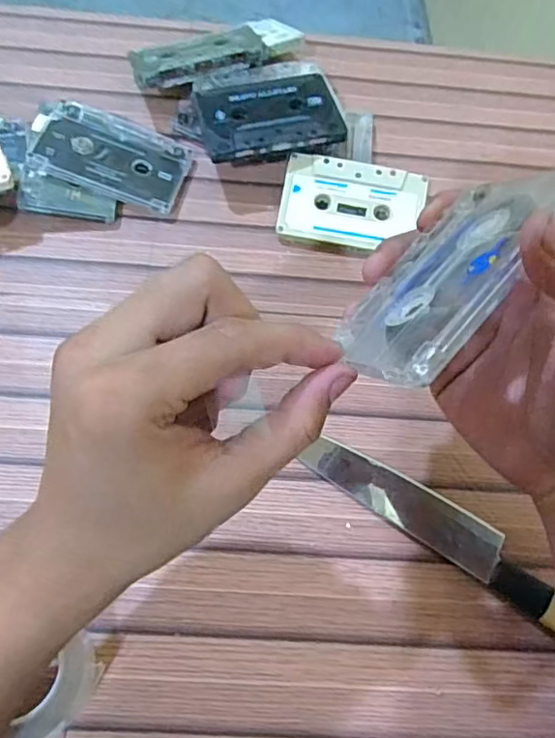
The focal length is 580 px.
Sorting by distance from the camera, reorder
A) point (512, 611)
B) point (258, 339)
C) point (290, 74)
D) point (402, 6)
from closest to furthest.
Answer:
1. point (258, 339)
2. point (512, 611)
3. point (290, 74)
4. point (402, 6)

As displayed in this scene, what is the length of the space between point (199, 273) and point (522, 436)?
0.16 metres

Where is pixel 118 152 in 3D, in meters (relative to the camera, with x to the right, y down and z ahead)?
(-0.114, -0.155, 0.427)

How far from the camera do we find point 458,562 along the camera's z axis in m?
0.31

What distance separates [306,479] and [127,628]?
0.12 m

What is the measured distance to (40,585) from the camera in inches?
7.99

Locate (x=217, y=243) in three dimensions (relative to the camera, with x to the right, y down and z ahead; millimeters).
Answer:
(-42, -88, 414)

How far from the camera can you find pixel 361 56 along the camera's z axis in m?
0.55

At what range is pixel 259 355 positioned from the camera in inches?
7.82

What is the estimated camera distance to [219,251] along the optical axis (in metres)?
0.41

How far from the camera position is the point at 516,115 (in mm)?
496

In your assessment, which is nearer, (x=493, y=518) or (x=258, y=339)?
(x=258, y=339)

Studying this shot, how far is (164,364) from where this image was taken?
180mm

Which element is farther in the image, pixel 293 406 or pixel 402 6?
pixel 402 6

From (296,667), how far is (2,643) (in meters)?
0.14

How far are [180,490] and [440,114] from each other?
0.43 meters

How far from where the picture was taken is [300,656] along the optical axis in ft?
0.93

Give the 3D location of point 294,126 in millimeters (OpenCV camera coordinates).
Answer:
(12, -171, 418)

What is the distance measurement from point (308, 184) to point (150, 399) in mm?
286

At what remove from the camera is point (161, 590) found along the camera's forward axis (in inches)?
11.54

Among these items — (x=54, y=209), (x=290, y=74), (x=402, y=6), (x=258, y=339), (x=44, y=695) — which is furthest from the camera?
(x=402, y=6)

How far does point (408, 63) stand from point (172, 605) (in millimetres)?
509
